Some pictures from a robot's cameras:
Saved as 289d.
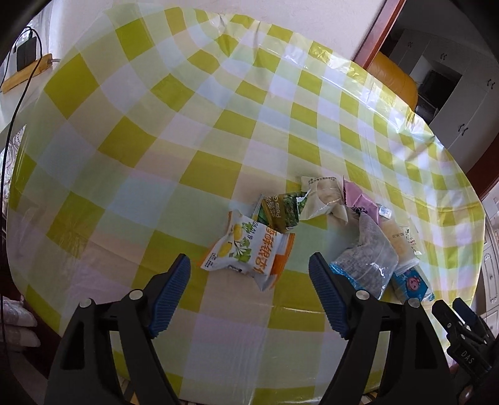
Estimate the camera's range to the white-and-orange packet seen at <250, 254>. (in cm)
Approximately 13.4 cm
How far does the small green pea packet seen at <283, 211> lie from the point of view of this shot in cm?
Approximately 16.2 cm
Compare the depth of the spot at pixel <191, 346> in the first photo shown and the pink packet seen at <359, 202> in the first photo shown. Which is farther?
The pink packet seen at <359, 202> in the first photo shown
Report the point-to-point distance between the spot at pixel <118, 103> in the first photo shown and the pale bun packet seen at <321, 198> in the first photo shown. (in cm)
Approximately 26.8 cm
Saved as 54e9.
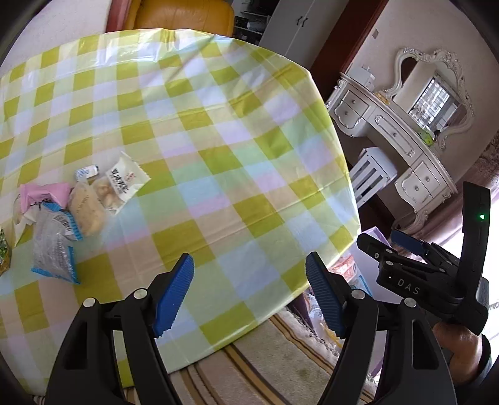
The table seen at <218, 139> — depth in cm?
Approximately 32.0 cm
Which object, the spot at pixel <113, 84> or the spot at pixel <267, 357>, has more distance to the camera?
The spot at pixel <113, 84>
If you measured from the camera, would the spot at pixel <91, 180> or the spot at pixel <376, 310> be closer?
The spot at pixel <376, 310>
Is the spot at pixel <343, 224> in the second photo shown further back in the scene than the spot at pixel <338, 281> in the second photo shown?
Yes
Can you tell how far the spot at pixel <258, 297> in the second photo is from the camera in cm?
Approximately 19.8 cm
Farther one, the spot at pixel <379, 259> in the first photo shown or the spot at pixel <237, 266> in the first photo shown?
The spot at pixel <379, 259> in the first photo shown
